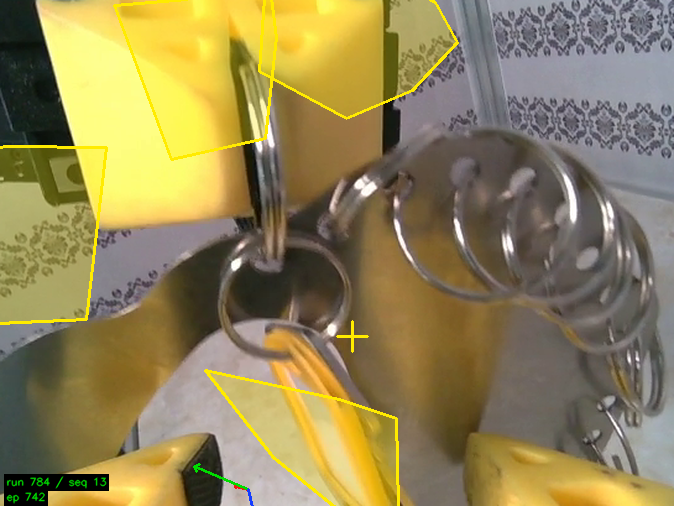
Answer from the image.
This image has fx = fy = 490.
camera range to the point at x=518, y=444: 8.1 centimetres
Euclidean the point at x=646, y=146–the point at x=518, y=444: 69.5 centimetres
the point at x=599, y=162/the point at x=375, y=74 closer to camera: the point at x=375, y=74
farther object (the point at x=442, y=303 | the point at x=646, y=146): the point at x=646, y=146
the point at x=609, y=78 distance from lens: 64.5 centimetres
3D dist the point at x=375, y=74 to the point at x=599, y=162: 76.0 centimetres
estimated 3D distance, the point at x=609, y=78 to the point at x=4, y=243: 83.1 centimetres
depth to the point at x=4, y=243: 64.4 centimetres
